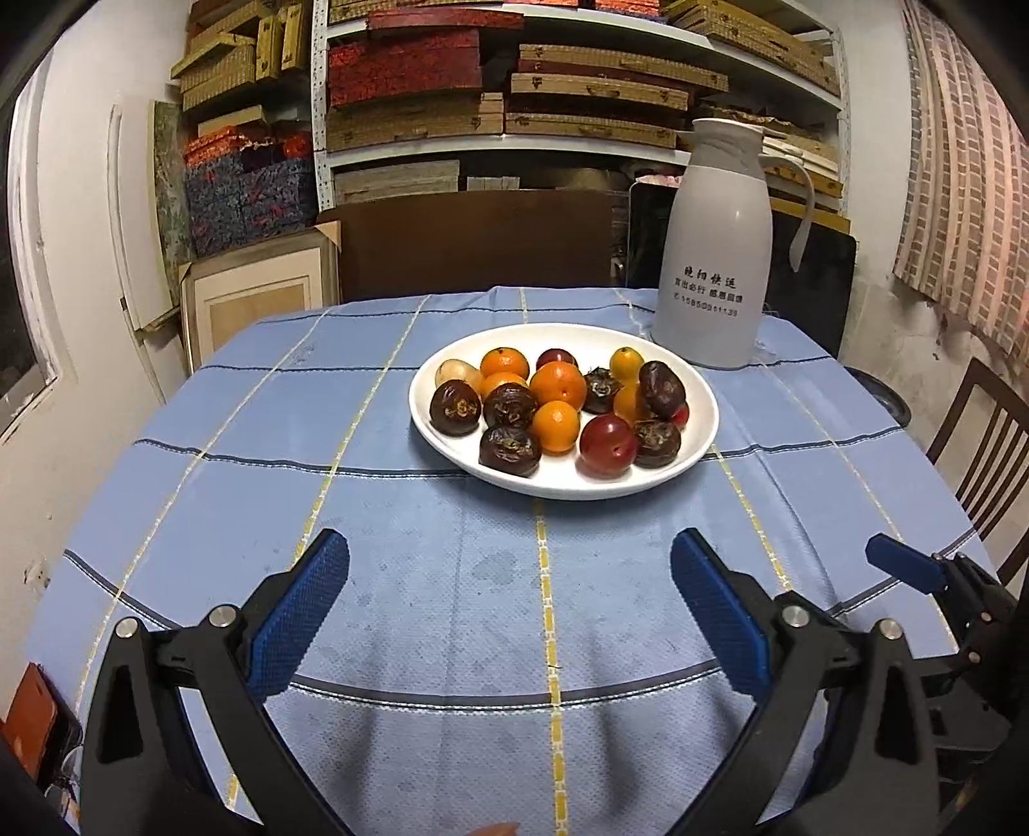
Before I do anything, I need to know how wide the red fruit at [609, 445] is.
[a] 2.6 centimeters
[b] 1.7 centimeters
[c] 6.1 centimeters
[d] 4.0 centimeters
d
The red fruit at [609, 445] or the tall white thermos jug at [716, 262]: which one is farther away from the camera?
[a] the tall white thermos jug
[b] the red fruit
a
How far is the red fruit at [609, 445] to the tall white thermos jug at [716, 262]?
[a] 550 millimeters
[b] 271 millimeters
b
